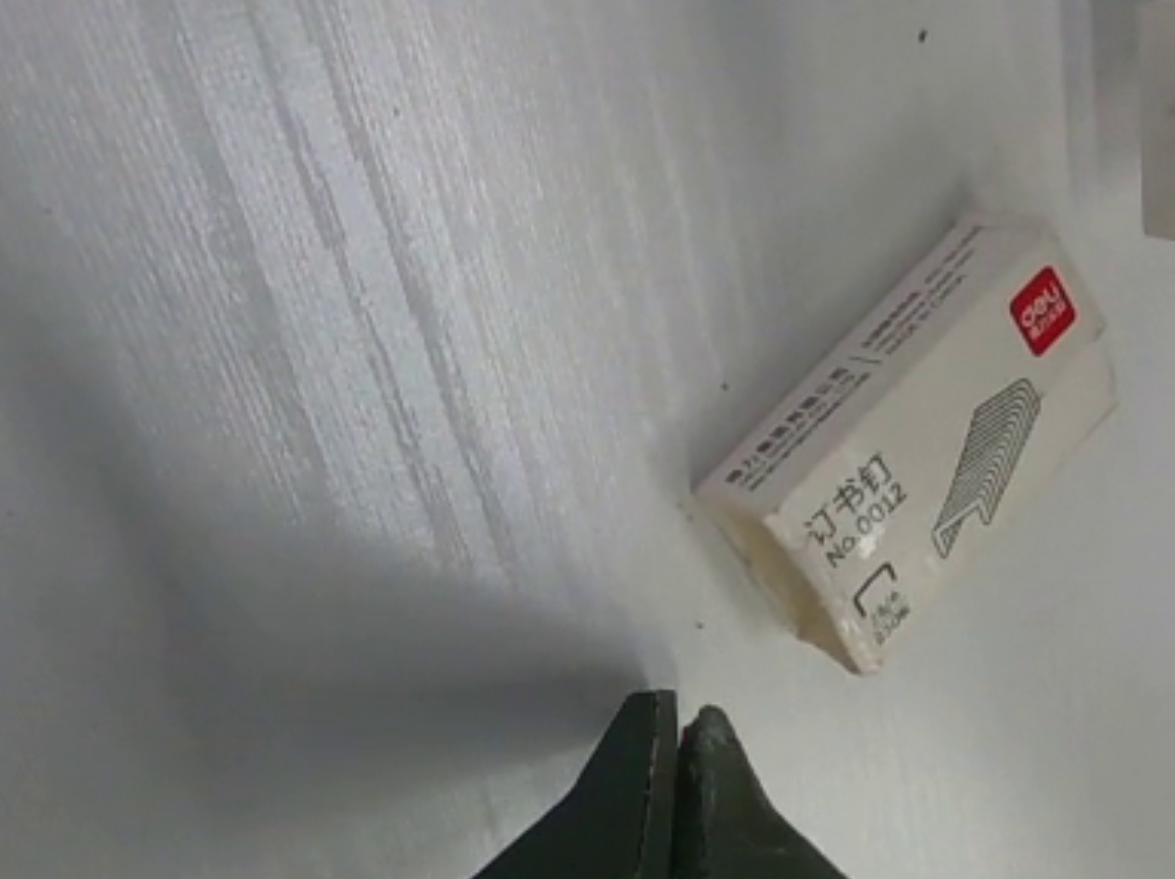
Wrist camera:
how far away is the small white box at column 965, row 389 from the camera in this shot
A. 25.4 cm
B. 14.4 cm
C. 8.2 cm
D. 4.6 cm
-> B
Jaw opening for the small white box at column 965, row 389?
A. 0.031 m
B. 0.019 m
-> A
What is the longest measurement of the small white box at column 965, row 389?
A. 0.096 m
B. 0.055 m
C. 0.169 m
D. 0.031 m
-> B
